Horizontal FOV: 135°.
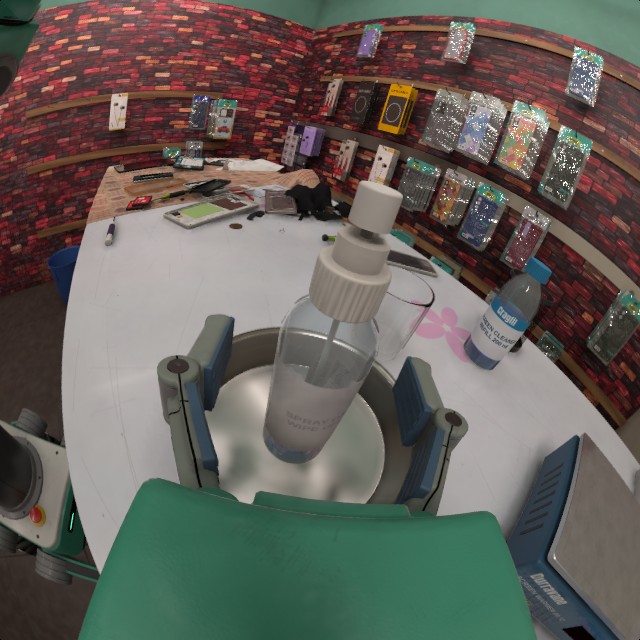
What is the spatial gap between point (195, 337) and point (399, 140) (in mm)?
1229

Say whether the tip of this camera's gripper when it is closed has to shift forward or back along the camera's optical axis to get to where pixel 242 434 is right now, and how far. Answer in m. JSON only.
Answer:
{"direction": "forward", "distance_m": 0.034}

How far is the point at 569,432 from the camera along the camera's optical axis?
0.752 ft

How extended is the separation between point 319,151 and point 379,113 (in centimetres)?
43.0

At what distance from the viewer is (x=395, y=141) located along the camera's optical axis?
1.024 m

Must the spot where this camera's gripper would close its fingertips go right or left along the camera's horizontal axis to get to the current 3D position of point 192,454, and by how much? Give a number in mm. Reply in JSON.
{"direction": "left", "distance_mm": 30}

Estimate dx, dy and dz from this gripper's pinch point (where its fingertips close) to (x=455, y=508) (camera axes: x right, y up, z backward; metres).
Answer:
(0.103, -0.120, -0.027)

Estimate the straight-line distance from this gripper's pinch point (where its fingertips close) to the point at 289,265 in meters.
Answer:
0.255

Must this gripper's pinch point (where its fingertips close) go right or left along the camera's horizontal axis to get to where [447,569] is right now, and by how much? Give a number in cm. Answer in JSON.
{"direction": "right", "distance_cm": 2.2}

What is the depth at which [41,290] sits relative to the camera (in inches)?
42.33

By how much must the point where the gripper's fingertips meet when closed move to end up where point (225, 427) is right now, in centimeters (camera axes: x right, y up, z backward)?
(-6.0, -4.8, -3.4)

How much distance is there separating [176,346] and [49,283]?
1907mm

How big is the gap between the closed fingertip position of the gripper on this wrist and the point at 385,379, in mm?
83

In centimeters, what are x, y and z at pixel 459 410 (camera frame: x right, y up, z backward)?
(13.5, -8.8, -23.0)

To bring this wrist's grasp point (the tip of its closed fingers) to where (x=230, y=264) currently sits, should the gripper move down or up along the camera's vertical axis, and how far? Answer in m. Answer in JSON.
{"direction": "up", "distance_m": 0.092}

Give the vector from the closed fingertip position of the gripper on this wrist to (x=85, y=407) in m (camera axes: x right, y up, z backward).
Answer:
(-0.174, -0.044, -0.017)

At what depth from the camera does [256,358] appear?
0.657ft

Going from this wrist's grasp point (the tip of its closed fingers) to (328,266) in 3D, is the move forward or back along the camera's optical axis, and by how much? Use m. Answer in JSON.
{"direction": "back", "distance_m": 0.047}

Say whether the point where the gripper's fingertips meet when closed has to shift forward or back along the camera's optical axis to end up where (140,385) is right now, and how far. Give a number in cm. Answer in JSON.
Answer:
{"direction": "forward", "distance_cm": 4.8}

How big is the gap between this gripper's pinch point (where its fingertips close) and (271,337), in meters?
0.082
